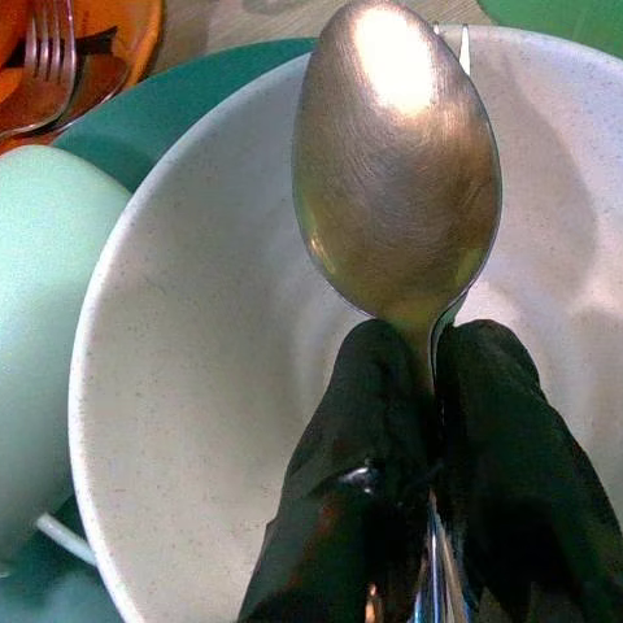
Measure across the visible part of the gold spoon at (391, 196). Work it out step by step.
Actual size: about 3.8 cm
Edges: (295, 196), (500, 196)
Size in the image = 500 - 295 = 205 px
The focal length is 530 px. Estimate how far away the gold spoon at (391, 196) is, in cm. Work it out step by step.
Distance from the camera = focal length * actual size / size in the image = 530 * 3.8 / 205 = 9.8 cm
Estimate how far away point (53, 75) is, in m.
0.202
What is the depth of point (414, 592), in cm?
6.7
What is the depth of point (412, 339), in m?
0.093
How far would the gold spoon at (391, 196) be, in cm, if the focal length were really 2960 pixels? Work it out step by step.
Distance from the camera = focal length * actual size / size in the image = 2960 * 3.8 / 205 = 54.9 cm
